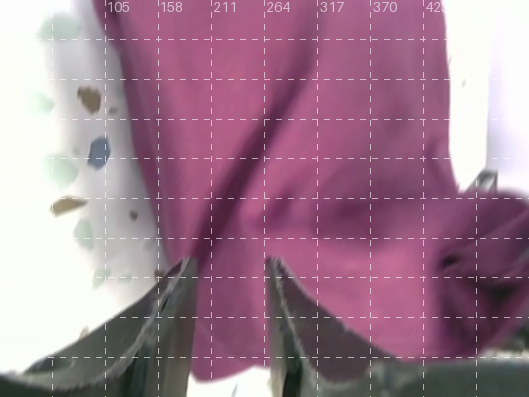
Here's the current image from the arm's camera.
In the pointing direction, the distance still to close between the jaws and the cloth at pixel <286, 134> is 9.1 cm.
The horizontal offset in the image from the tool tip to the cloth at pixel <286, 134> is 2.3 cm right.
